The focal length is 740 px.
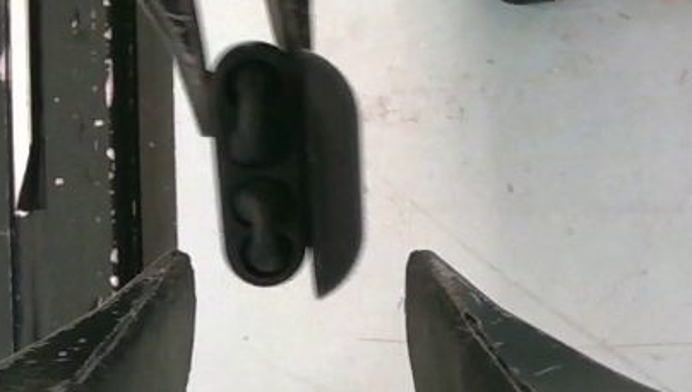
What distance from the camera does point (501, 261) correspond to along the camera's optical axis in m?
0.354

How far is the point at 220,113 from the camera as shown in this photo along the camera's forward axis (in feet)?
0.624

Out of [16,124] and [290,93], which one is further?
[16,124]

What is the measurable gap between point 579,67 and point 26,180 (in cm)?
28.8

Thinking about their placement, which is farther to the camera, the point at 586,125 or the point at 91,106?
the point at 91,106

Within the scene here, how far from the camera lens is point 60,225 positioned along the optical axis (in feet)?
1.270

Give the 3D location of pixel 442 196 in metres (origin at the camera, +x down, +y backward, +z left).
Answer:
(0.000, -0.357, -0.046)

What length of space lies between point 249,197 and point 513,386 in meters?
0.119

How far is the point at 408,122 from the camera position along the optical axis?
358 mm

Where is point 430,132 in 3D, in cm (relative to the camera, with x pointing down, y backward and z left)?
(-3.1, -35.7, -4.0)

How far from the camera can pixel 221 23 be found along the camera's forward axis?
1.219ft

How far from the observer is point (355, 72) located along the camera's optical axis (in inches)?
14.23

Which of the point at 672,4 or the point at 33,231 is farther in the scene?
the point at 33,231

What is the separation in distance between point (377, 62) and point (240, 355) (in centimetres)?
16.3

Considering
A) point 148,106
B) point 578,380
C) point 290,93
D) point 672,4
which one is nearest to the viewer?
point 578,380

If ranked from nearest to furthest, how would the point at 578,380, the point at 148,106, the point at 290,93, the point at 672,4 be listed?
the point at 578,380 → the point at 290,93 → the point at 672,4 → the point at 148,106

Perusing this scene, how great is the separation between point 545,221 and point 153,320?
0.888 feet

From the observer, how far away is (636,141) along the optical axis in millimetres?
342

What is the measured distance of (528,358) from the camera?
0.302 feet

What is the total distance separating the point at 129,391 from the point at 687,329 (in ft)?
1.018

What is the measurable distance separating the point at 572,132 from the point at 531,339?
263 millimetres

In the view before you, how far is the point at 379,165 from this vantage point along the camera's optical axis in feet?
1.186

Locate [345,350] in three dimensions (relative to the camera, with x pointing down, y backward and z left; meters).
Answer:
(0.076, -0.367, 0.001)
